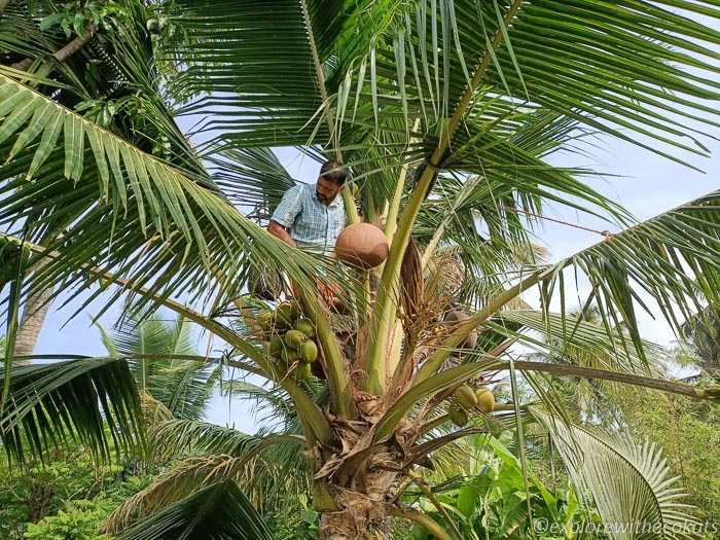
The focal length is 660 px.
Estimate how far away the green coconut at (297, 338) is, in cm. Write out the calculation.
Endpoints: (286, 332), (301, 343)
Real size ≈ 7.2 cm
Apparent size = √((301 − 286)² + (343 − 332)²) = 19 px
Distance from the camera = focal length × real size ÷ apparent size = 660 × 7.2 ÷ 19 = 250.1 cm
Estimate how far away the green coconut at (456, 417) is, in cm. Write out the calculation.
Endpoints: (458, 405), (458, 426)
Real size ≈ 8.8 cm
Apparent size = 426 − 405 = 21 px
Distance from the camera = focal length × real size ÷ apparent size = 660 × 8.8 ÷ 21 = 276.6 cm
